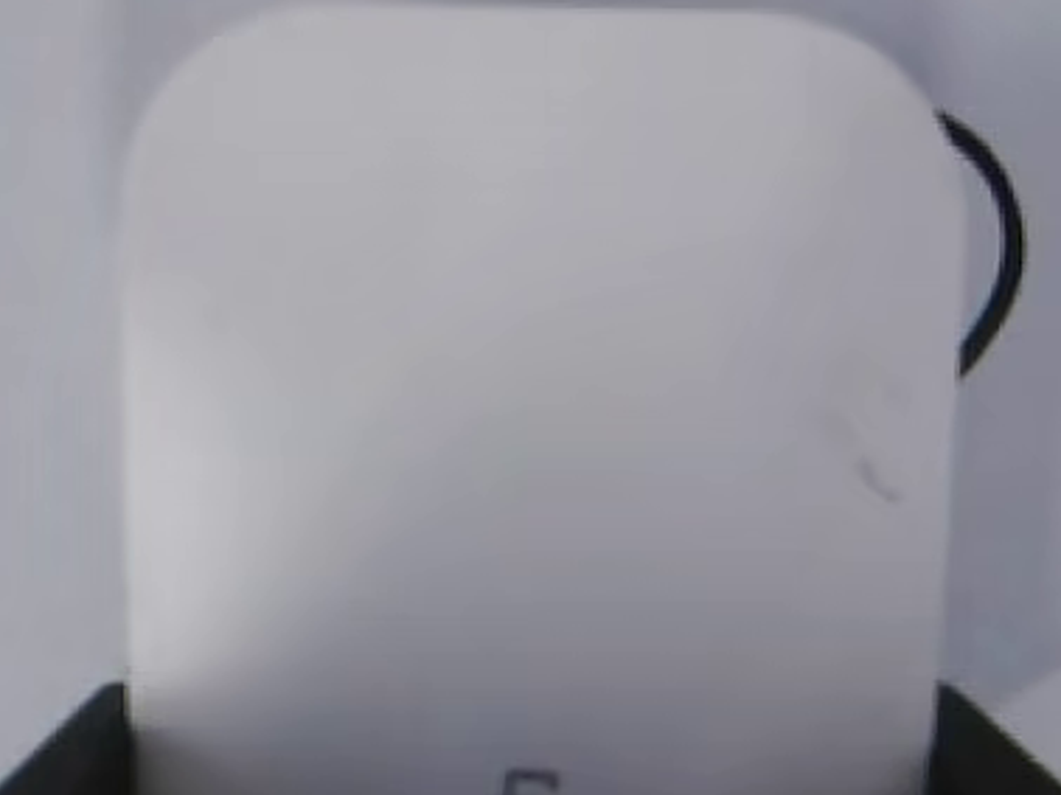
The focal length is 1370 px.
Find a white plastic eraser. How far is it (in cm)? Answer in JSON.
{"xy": [543, 327], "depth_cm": 9.8}
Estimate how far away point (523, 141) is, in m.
0.096
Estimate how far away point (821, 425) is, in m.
0.099
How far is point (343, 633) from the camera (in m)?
0.101
